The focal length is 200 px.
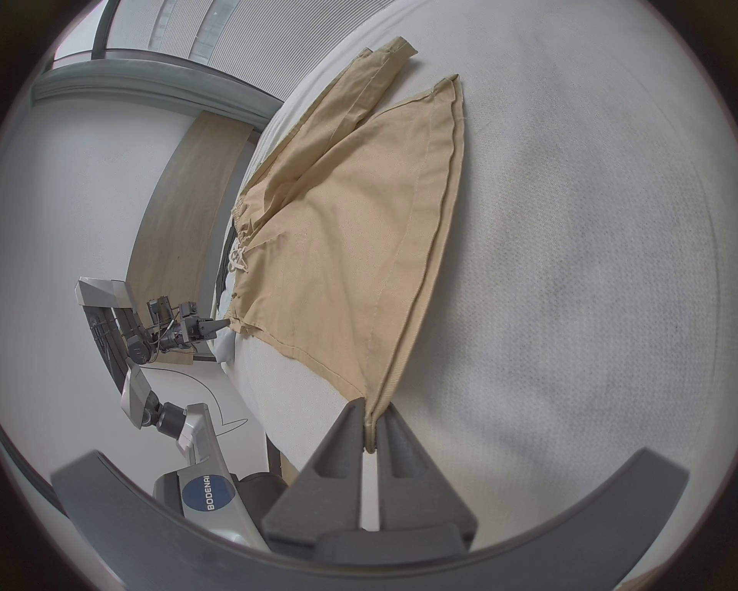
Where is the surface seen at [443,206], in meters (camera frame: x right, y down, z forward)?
(0.037, -0.044, 0.089)

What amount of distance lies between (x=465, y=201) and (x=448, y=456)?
0.446ft

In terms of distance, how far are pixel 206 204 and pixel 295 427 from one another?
3.935 feet

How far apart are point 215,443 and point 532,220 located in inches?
20.78

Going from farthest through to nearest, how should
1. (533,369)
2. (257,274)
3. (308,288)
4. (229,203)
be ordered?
(229,203)
(257,274)
(308,288)
(533,369)

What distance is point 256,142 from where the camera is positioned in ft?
3.330

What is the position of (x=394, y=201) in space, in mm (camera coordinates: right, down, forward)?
(17, -64, 127)

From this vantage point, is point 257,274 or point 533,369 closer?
point 533,369

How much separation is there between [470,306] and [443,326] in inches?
0.67

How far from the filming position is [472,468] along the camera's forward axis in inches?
2.88

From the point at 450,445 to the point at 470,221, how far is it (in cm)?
11.7

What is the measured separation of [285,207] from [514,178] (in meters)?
0.269

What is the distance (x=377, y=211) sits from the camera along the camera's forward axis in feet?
0.452

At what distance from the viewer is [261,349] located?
0.953 feet

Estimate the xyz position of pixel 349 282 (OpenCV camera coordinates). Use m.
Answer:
(-0.014, -0.010, 0.144)

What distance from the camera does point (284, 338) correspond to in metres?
0.217

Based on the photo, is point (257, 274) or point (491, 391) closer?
point (491, 391)

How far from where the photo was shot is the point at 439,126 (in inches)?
3.72

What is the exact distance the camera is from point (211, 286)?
0.850m

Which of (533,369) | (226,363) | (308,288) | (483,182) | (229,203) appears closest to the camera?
(533,369)

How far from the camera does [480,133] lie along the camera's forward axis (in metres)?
0.088

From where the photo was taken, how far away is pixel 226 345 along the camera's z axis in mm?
437

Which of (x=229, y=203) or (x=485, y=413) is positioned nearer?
(x=485, y=413)
